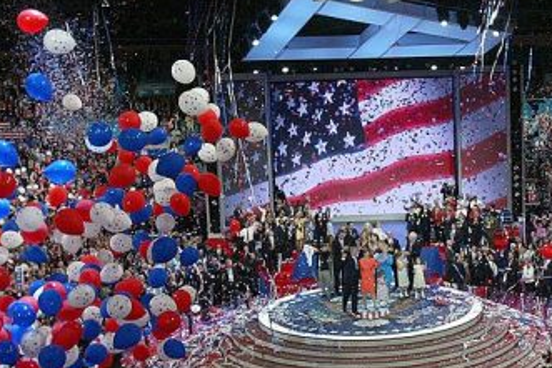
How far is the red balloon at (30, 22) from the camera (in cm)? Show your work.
Edges: (15, 21), (49, 21)
Actual span ≈ 29.7 cm
Span in pixels = 49 - 15 = 34 px
Focal length ≈ 820 px
Distance = focal length * actual span / span in pixels = 820 * 29.7 / 34 = 716.3 cm
